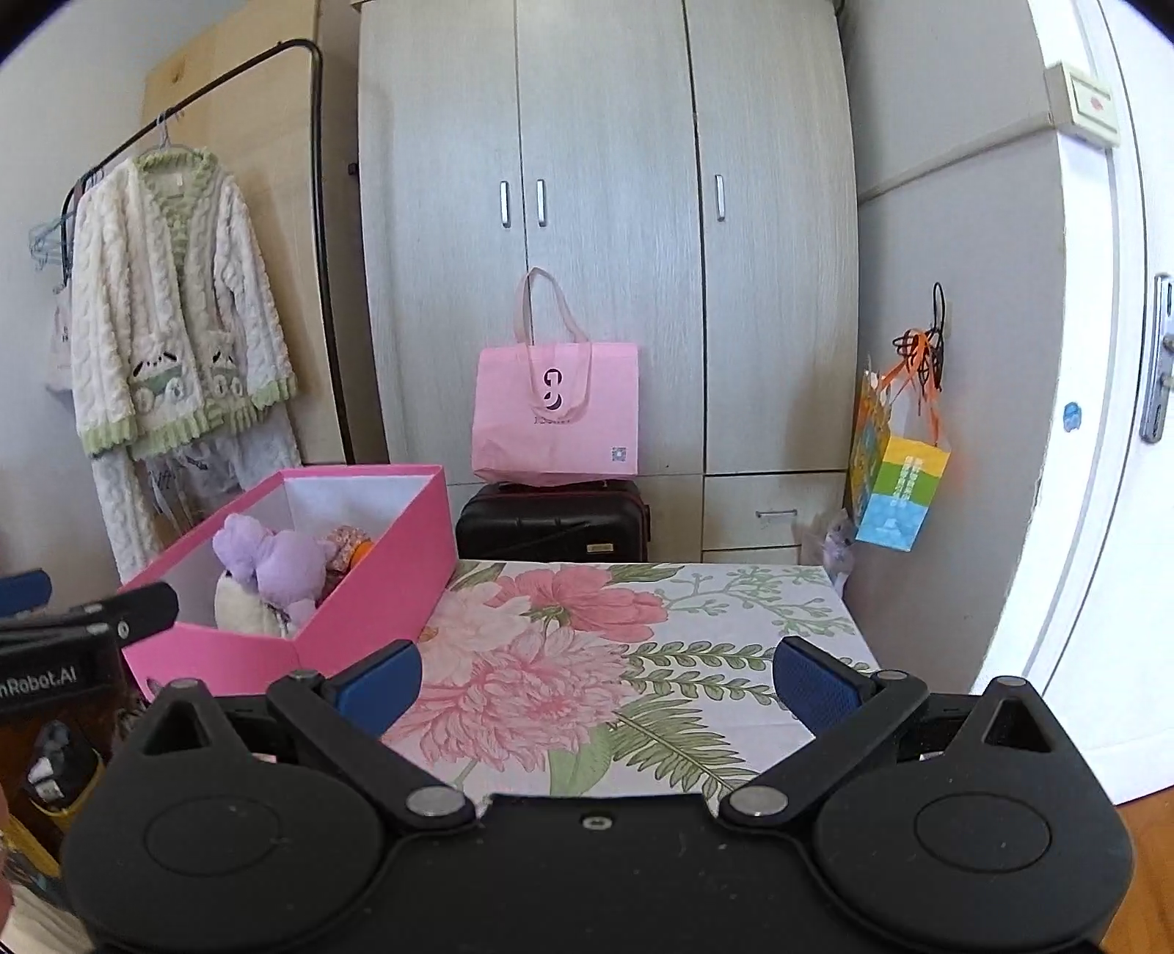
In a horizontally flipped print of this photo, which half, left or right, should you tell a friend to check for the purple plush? right
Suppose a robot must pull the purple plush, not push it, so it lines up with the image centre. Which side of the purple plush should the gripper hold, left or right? right
